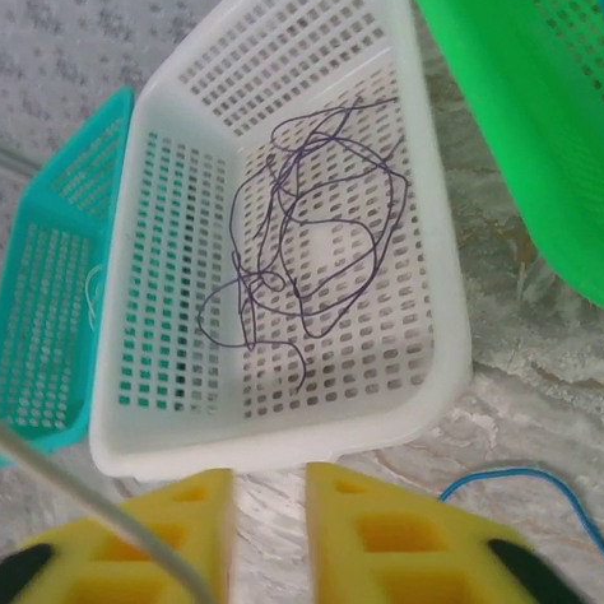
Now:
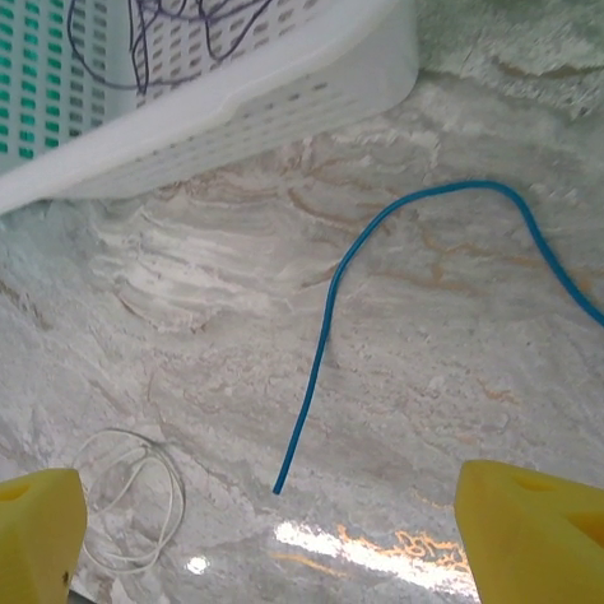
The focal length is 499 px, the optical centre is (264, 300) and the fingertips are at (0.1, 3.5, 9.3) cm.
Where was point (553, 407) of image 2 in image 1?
out of view
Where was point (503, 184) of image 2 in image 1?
[553, 471]
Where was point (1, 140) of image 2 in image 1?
[145, 397]
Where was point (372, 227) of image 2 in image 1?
[448, 494]
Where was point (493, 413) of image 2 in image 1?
out of view
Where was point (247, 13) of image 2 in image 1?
[334, 311]
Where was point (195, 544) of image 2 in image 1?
out of view
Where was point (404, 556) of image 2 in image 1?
out of view
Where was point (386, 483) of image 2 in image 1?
out of view
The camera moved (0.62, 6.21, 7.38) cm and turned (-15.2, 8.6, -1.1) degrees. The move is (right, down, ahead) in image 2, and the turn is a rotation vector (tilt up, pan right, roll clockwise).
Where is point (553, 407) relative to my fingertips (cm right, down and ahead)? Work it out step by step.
In image 1: out of view, so can't triangulate
Estimated depth ≈ 17.5 cm
Right of the camera ≈ 10.3 cm
Down from the camera ≈ 3.8 cm
Offset = (right, down, depth) - fingertips = (10.3, 3.8, 17.5) - (0.1, 3.5, 9.3) = (10.2, 0.3, 8.2) cm
Between the fingers? no
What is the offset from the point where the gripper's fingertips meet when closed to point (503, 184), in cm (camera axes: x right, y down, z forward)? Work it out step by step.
In image 1: (553, 471)
Lens distortion: small
Without the rotation = (553, 471) rotated by (15.2, -8.6, 1.1) degrees = (447, 330)
Parallax in y = 330 - 184 = 146 px
Pixels from centre = 330 - 300 = 30 px
Depth = (focal length × move down - pixels from centre × move ahead) / parallax = (499 × 6.21 - 30 × 7.38) / 146 = (3098.79 - 221.4) / 146 = 2877.39 / 146 = 19.7 cm
Right of the camera = (x - centre x) × depth / focal length = (503 - 264) × 19.7 / 499 = 9.4 cm
Down from the camera = (y - centre y) × depth / focal length = (184 - 300) × 19.7 / 499 = -4.6 cm
Offset = (right, down, depth) - fingertips = (9.4, -4.6, 19.7) - (0.1, 3.5, 9.3) = (9.3, -8.1, 10.4) cm
Between the fingers? no
